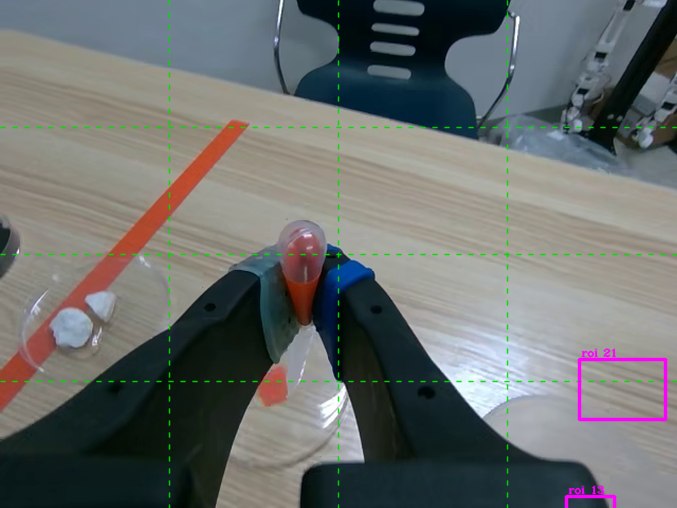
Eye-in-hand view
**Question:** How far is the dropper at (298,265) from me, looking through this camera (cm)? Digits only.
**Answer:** 10.1

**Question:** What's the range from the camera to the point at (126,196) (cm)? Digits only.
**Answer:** 34.0

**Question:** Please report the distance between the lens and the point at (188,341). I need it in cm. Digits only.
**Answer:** 7.5

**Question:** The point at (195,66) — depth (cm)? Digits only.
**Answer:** 101.6

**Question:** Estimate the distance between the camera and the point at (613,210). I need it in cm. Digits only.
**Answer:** 35.8

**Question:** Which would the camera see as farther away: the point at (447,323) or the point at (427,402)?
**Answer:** point at (447,323)

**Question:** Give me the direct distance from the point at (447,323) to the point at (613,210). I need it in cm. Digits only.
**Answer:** 20.0

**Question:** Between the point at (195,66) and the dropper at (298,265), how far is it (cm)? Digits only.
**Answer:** 108.6

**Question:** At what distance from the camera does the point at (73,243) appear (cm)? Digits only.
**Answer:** 30.8

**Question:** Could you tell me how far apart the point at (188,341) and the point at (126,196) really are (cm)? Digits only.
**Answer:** 31.2

